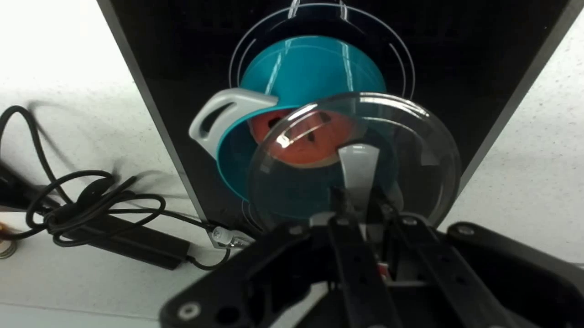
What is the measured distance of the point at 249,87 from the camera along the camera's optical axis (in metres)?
0.208

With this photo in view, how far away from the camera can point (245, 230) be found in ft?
1.522

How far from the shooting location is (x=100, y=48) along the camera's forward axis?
0.845 ft

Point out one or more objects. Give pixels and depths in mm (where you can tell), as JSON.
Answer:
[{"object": "pot", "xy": [315, 68], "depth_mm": 195}, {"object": "clear glass lid", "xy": [296, 187]}]

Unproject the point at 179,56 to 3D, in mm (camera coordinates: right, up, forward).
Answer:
(-85, 81, 250)

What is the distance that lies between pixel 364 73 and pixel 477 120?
0.118 m

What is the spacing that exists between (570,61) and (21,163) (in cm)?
53.6

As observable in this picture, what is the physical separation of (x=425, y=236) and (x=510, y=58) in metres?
0.173

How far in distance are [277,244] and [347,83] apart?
0.385 ft

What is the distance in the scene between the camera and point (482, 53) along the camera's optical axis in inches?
8.74

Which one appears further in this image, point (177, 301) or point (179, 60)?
point (179, 60)

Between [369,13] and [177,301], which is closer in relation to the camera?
[177,301]

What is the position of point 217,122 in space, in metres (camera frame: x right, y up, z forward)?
(-0.042, 0.023, 0.185)

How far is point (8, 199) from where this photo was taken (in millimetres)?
415

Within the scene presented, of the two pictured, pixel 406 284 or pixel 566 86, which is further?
pixel 566 86

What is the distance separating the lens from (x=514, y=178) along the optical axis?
32.2 centimetres

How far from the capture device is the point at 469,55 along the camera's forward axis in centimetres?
22.4

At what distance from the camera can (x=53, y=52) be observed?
0.869 feet
